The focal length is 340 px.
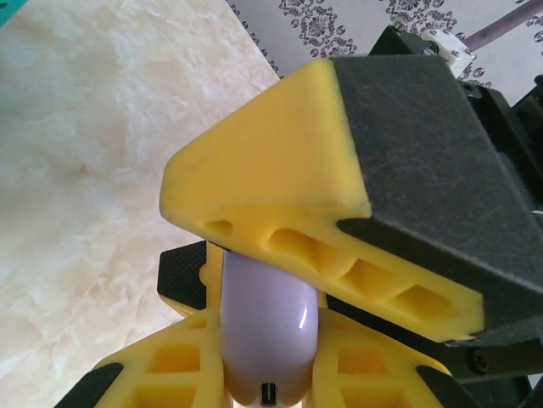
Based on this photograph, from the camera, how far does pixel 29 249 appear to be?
20.7 centimetres

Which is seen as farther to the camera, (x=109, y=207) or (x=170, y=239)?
(x=170, y=239)

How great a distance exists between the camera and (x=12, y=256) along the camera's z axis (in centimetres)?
20.0

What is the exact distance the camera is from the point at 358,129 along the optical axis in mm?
53

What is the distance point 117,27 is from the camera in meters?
0.336

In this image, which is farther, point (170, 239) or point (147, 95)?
point (147, 95)

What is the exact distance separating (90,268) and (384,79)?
22.9 cm

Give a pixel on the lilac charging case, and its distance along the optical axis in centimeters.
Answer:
[267,322], 6.3 centimeters

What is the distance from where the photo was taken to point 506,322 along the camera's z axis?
5.2 cm

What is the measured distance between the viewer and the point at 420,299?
6.3 centimetres

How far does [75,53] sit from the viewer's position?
0.288 meters

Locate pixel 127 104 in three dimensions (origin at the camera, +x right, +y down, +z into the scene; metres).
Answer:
(-0.128, -0.095, 0.307)

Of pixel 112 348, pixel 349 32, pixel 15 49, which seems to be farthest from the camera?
pixel 349 32

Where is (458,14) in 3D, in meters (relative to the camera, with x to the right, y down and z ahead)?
(0.278, -0.277, 0.476)

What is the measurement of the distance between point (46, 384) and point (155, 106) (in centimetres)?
24.6

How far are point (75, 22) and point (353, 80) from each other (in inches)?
13.33

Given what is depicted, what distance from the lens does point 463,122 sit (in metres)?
0.061

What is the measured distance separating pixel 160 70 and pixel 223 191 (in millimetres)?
349
